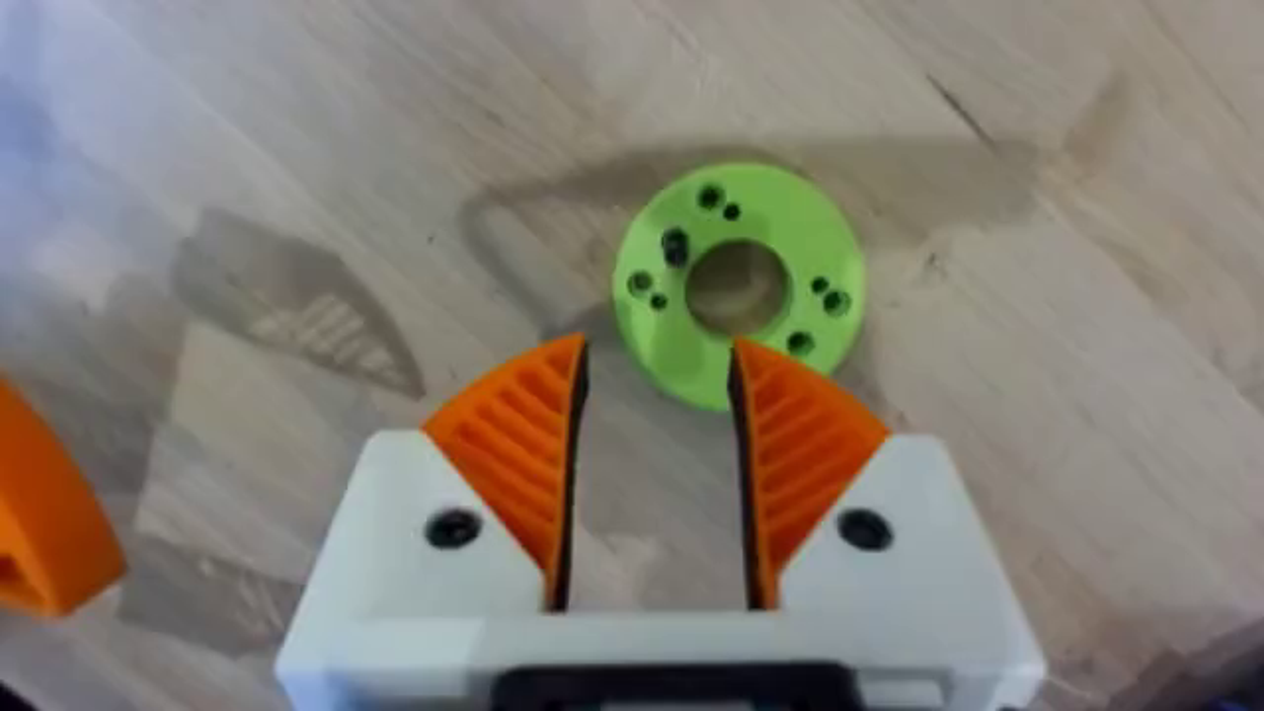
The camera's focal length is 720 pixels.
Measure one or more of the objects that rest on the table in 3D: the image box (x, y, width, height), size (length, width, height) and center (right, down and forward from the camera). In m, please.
1. green ring: [612, 164, 253, 247], [0.086, 0.080, 0.021], [0.037, -0.027, 0.263] m

